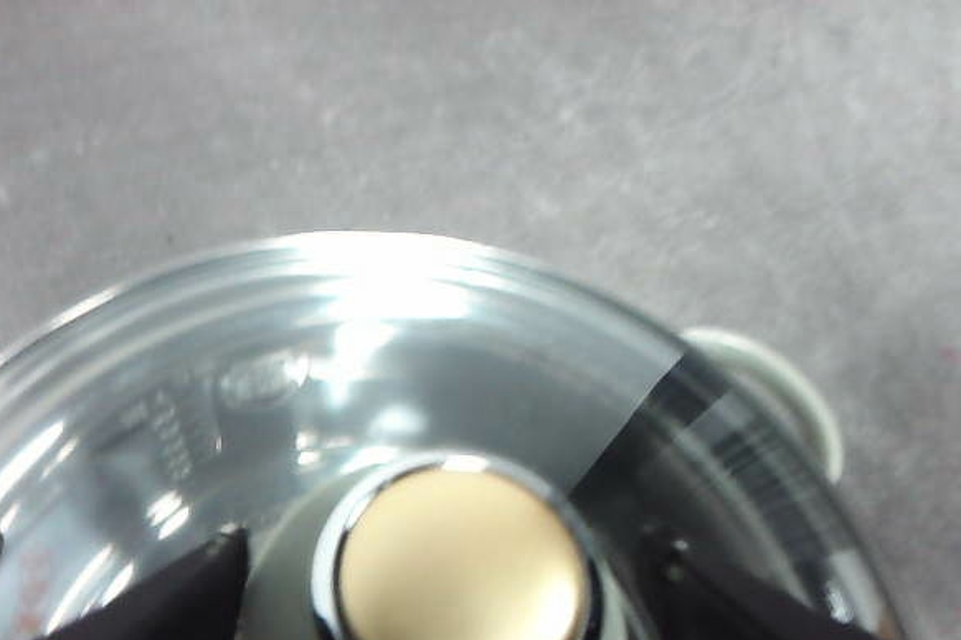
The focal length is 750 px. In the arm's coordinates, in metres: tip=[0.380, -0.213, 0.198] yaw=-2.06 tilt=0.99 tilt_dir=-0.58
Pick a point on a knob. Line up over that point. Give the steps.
Knob: at (464, 599)
Going straight down, the gripper lands at: (444, 548)
Gap right in the picture ≈ 0.001 m
Gap up in the picture ≈ -0.014 m
Picture right, in the arm's axes = (cos(yaw), sin(yaw)) = (cos(-2.06), sin(-2.06)) = (-0.470, -0.883)
Picture up, in the arm's axes = (-sin(yaw), cos(yaw)) = (0.883, -0.470)
Move = gap right · picture right + gap up · picture up = 0.001 · (-0.470, -0.883) + (-0.014) · (0.883, -0.470) = (-0.013, 0.006) m
Goal = tip + move = (0.380, -0.213) + (-0.013, 0.006) = (0.367, -0.207) m
Distance to move = √((-0.013)² + 0.006²) = 0.014 m
Lined up before moving (within 0.02 m)? 0.014 < 0.02, so yes
